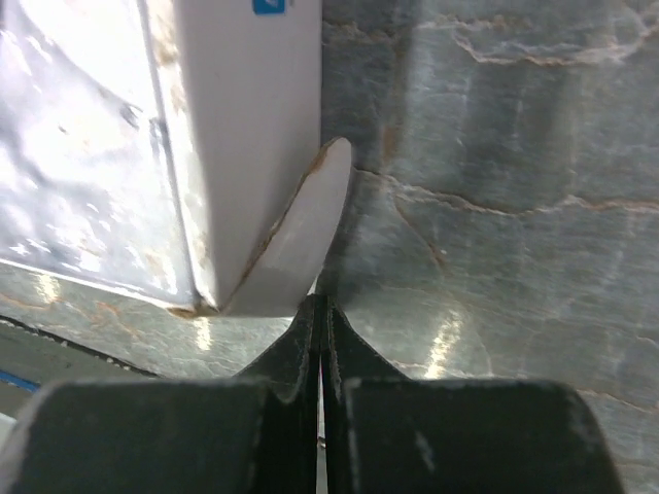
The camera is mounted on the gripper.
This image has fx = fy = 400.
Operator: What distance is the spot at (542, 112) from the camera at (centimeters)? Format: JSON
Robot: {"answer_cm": 9.8}
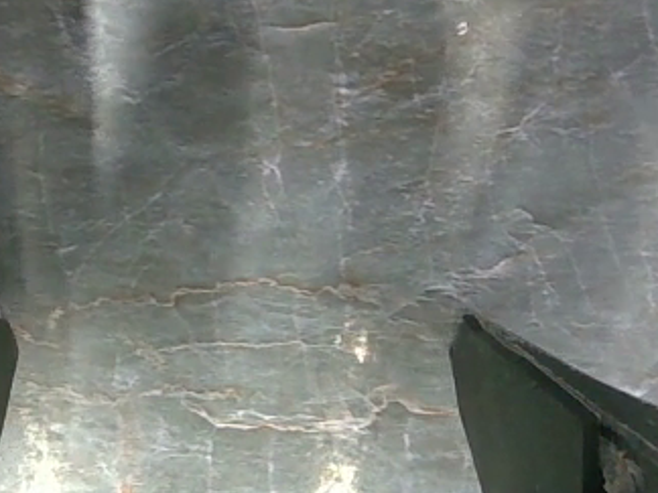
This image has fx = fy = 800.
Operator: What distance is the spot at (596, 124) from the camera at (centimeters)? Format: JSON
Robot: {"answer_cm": 13.9}
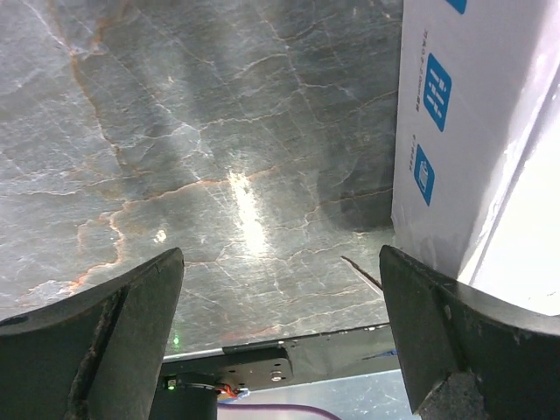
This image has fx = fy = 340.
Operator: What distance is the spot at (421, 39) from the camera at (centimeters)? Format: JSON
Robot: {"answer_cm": 9.6}
